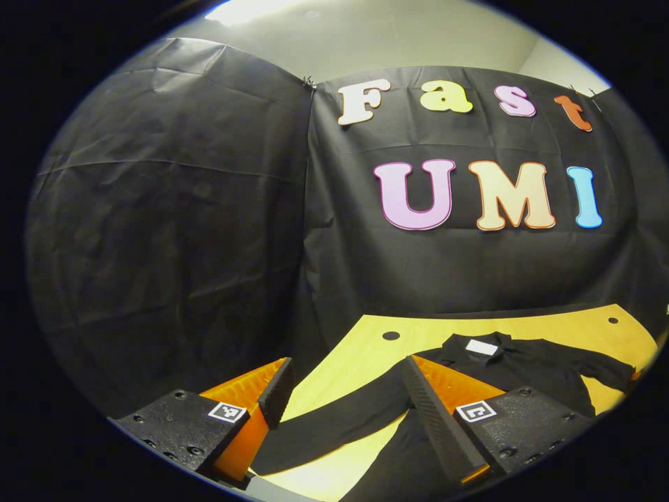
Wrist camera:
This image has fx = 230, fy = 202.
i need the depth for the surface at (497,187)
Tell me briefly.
Approximately 60.4 cm.

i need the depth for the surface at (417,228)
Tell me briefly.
Approximately 76.1 cm.

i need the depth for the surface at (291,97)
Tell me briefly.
Approximately 84.1 cm.

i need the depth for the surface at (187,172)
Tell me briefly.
Approximately 44.1 cm.

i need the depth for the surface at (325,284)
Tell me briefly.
Approximately 100.4 cm.

